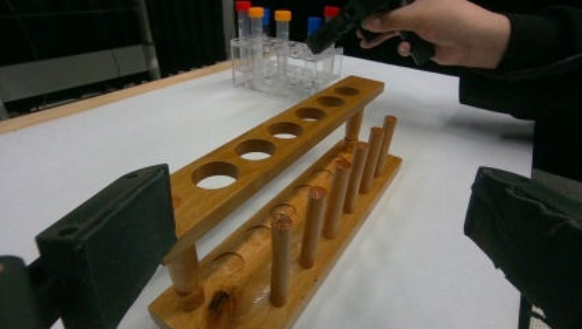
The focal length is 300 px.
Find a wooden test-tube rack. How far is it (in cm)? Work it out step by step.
Location: (217, 298)
Endpoints: (233, 140), (316, 288)
Apparent span = √((316 - 233)² + (288 - 140)²) = 170 px
Physical span ≈ 9.8 cm
Distance from the camera = focal length · physical span / apparent span = 300 · 9.8 / 170 = 17.3 cm
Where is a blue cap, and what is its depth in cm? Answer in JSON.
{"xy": [313, 22], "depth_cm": 39.6}
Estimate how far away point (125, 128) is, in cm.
36.2
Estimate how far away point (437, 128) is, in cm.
39.1
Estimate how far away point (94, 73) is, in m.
1.554
